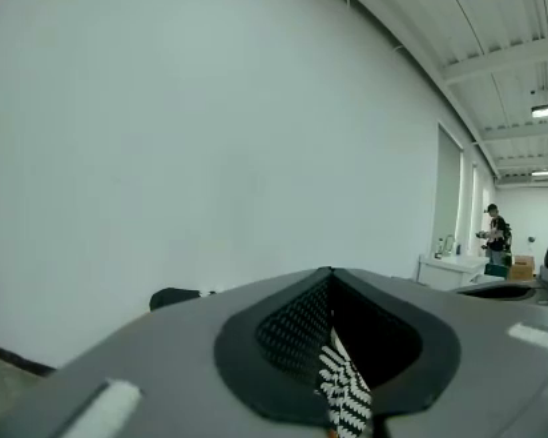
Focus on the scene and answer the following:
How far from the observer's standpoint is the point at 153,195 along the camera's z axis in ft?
2.488

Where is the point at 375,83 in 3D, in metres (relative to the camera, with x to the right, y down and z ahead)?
(0.714, -1.001, 1.128)

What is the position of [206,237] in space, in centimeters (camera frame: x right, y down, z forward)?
(-27.5, 7.9, 86.1)

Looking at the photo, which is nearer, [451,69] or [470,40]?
[470,40]

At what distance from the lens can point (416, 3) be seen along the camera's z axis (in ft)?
2.369

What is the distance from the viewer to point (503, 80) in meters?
0.916

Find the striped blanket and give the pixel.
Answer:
(343,401)

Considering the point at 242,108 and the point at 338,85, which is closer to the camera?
the point at 242,108

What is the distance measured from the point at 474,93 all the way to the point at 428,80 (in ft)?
2.473

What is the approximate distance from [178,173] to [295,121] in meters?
0.595

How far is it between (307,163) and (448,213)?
2.379 m

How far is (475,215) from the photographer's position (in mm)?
2605

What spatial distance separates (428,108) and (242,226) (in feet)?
7.109

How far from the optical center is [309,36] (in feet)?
2.882

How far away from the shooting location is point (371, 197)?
1.220 meters

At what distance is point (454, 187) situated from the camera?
210.8 centimetres

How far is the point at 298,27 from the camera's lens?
84.4 centimetres
